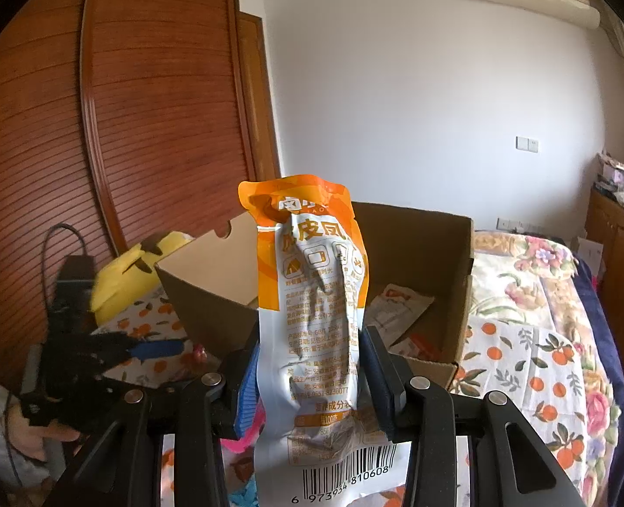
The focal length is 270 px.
Estimate the real-world distance between the surface at (507, 293) and the surface at (302, 65). A rough figure will do. -> 2069 mm
Is it more than 3000 mm from the camera to the surface at (302, 65)? -> no
depth of the surface at (125, 94)
A rough figure will do. -> 589 mm
Work out how far the surface at (335, 470) is from the camera's viewpoint. A rough figure will do. -> 75 mm
Depth reading at the surface at (507, 293)? A rough figure will do. -> 697 mm
What's the depth to the surface at (330, 283)? A rough figure will do. -> 106 mm
depth of the surface at (514, 214)
A rough figure will do. -> 1506 mm
